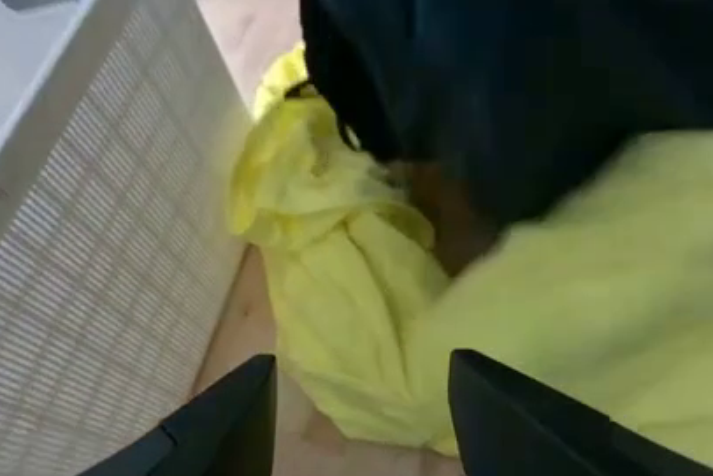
On which side, left or right, of the fingers is the shirt at x=652, y=288?
Answer:
right
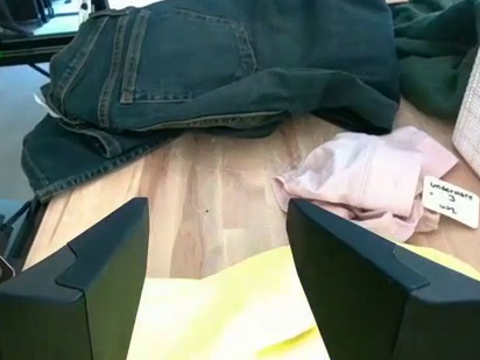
On which side, left or right, of the fingers is the white label?
Answer:
right
